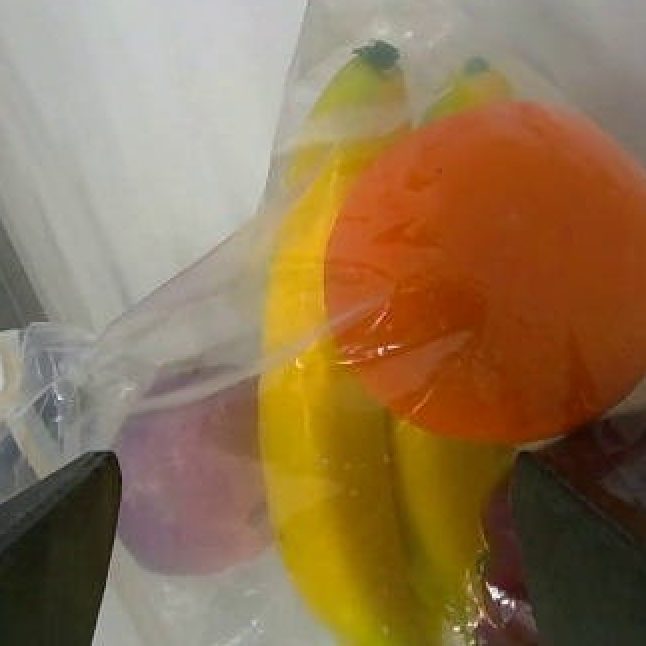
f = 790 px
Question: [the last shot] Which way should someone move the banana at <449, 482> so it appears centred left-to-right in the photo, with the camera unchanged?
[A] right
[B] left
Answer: B

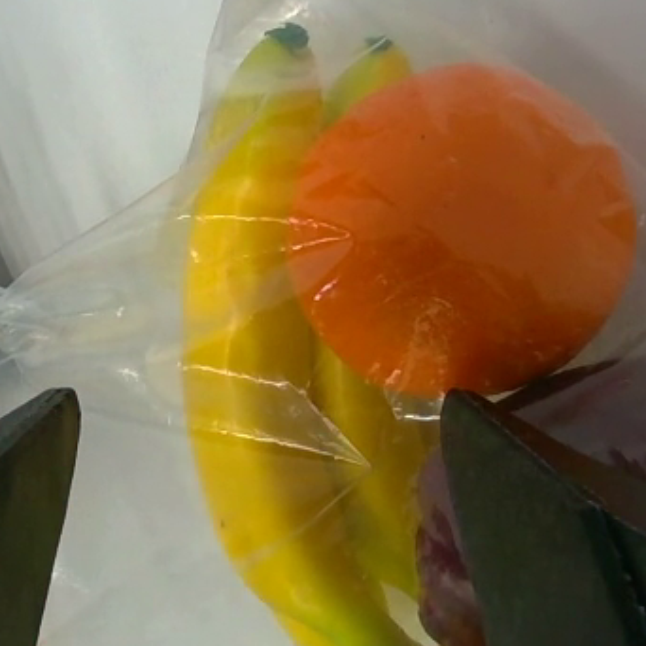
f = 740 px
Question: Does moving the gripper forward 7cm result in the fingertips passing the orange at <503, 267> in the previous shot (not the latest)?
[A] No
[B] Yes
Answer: B

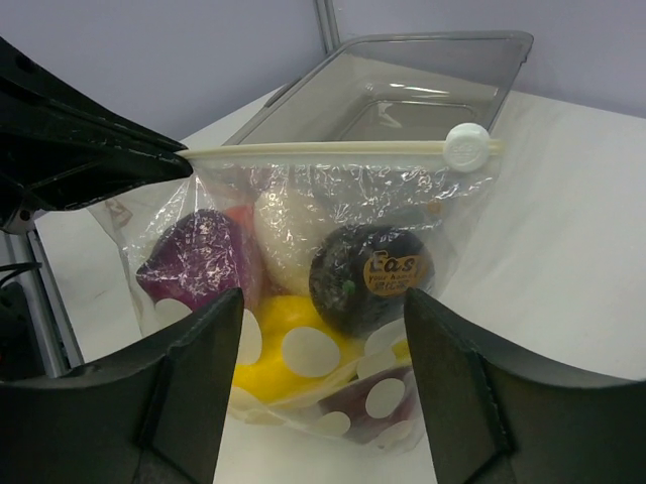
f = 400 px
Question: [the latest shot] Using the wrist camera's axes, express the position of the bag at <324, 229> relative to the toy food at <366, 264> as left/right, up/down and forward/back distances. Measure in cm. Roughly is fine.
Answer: Left: 2cm, up: 2cm, forward: 1cm

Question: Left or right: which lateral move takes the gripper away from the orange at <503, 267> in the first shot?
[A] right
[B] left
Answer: B

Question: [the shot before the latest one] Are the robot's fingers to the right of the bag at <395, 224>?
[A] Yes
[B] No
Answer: B

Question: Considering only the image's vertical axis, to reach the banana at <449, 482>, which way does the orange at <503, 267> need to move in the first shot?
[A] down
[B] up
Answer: A

